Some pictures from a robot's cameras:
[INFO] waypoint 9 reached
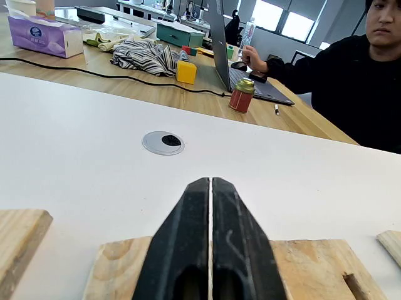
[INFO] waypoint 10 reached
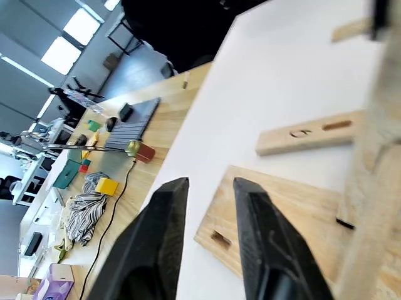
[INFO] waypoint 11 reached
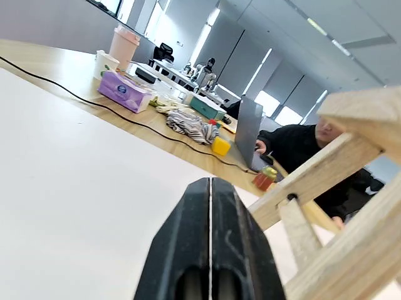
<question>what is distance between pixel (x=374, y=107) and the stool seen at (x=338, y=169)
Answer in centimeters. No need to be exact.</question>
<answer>It's about 5cm.</answer>
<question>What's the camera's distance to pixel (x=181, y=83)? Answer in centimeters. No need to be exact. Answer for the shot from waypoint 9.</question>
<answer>The camera is 57cm from pixel (x=181, y=83).</answer>
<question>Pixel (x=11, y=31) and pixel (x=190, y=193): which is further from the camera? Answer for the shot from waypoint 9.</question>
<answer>Pixel (x=11, y=31) is deeper.</answer>
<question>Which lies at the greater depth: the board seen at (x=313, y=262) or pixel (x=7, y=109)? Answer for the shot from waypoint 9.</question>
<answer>Pixel (x=7, y=109) is farther.</answer>
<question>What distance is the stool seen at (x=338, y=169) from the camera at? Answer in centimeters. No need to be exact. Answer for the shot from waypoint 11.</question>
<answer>Estimated at 16cm.</answer>
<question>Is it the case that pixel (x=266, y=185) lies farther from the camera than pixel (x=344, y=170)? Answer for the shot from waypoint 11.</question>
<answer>yes</answer>
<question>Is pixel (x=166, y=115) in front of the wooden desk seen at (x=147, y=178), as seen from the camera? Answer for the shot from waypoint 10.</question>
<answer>no</answer>
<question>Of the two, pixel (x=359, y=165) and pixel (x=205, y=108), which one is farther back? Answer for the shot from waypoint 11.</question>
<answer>Pixel (x=205, y=108), it's more distant.</answer>
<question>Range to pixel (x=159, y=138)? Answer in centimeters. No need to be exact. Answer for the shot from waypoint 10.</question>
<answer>58cm from the camera.</answer>
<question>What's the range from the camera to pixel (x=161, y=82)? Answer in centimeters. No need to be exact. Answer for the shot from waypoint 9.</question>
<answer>It's about 53cm away.</answer>
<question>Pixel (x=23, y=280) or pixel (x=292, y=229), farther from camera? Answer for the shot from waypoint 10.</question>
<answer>The more distant is pixel (x=23, y=280).</answer>
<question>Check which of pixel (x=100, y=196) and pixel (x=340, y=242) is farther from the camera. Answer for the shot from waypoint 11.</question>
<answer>Pixel (x=100, y=196) is farther.</answer>
